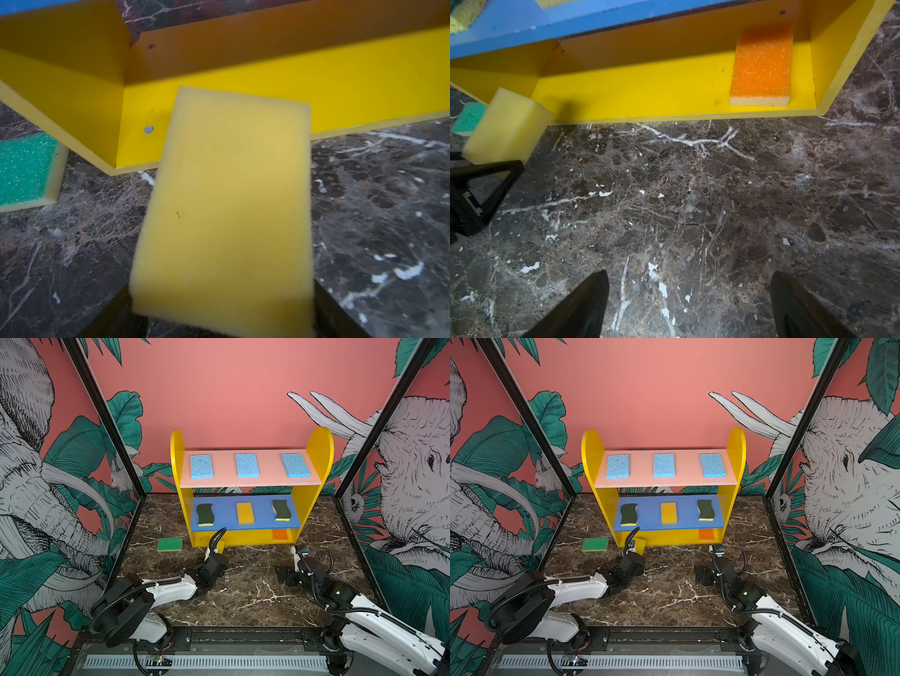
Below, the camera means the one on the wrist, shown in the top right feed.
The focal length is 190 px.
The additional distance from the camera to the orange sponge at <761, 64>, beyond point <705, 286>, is 39 millimeters.
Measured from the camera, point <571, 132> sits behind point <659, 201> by 100 millimeters.
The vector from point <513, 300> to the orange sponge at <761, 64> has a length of 428 millimeters.
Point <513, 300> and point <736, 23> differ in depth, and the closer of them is point <513, 300>.
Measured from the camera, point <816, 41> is 225 millimeters away.
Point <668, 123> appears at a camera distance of 286 millimeters.
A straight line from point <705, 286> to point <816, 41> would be 298 millimeters long.
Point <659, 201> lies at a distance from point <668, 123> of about 110 millimeters.
